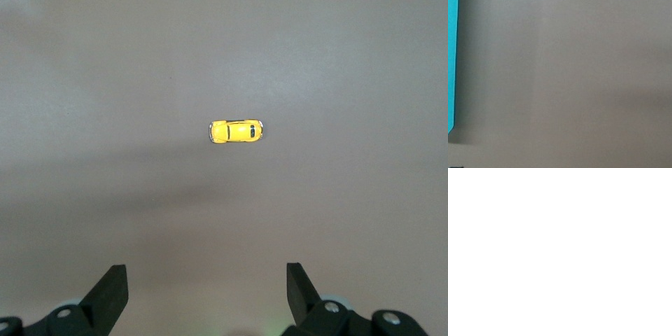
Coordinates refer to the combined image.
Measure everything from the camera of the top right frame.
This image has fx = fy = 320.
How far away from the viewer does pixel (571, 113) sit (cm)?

Roughly 63.5 cm.

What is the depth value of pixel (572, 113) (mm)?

Roughly 635 mm.

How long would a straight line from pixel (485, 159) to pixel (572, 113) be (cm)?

Roughly 20.9 cm.

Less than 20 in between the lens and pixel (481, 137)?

No.

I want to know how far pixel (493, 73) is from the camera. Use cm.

Roughly 62.9 cm.

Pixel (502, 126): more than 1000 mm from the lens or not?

No.

